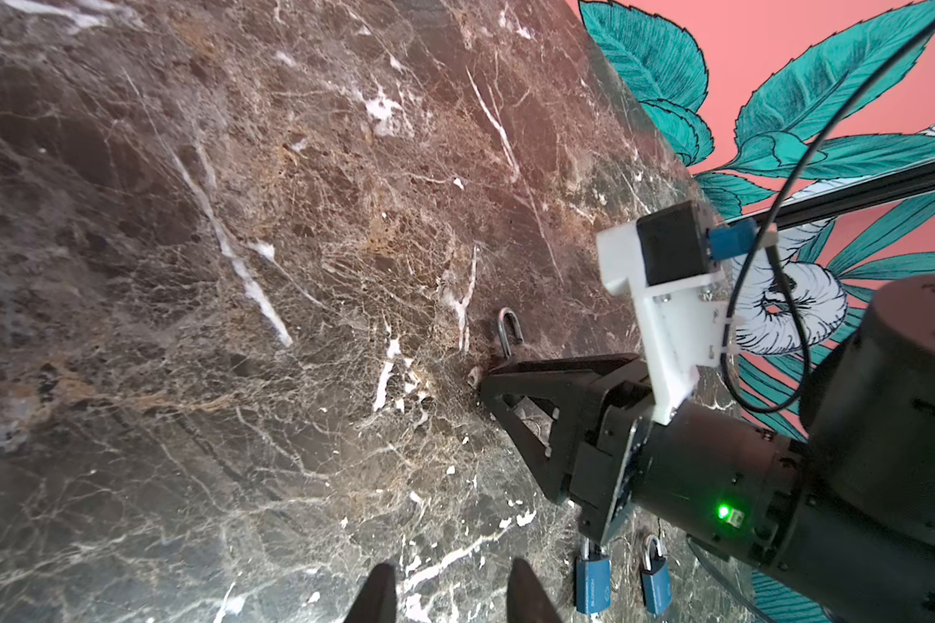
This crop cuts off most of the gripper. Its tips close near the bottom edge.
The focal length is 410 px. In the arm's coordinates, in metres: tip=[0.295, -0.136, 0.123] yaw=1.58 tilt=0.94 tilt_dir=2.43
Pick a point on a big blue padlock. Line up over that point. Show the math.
Big blue padlock: pixel (592, 567)
Spot straight below the gripper: (267, 515)
Error right in the picture: about 0.241 m
Error up in the picture: about -0.063 m
Picture right, in the arm's axes = (cos(yaw), sin(yaw)) = (cos(1.58), sin(1.58)) = (-0.009, 1.000)
Picture up, in the arm's axes = (-sin(yaw), cos(yaw)) = (-1.000, -0.009)
Move = error right * picture right + error up * picture up = 0.241 * (-0.009, 1.000) + (-0.063) * (-1.000, -0.009) = (0.061, 0.242) m
Goal = tip + move = (0.295, -0.136) + (0.061, 0.242) = (0.356, 0.106) m
Length of the move = sqrt(0.061^2 + 0.242^2) = 0.250 m
Lined up to begin with (within 0.02 m)? 0.250 >= 0.02, so no
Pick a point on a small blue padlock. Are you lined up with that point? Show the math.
Small blue padlock: pixel (657, 577)
Spot straight below the gripper: (267, 515)
Error right in the picture: about 0.356 m
Error up in the picture: about -0.093 m
Picture right, in the arm's axes = (cos(yaw), sin(yaw)) = (cos(1.58), sin(1.58)) = (-0.009, 1.000)
Picture up, in the arm's axes = (-sin(yaw), cos(yaw)) = (-1.000, -0.009)
Move = error right * picture right + error up * picture up = 0.356 * (-0.009, 1.000) + (-0.093) * (-1.000, -0.009) = (0.090, 0.357) m
Goal = tip + move = (0.295, -0.136) + (0.090, 0.357) = (0.385, 0.221) m
Length of the move = sqrt(0.090^2 + 0.357^2) = 0.368 m
Lined up (within 0.02 m)? 0.368 >= 0.02, so no
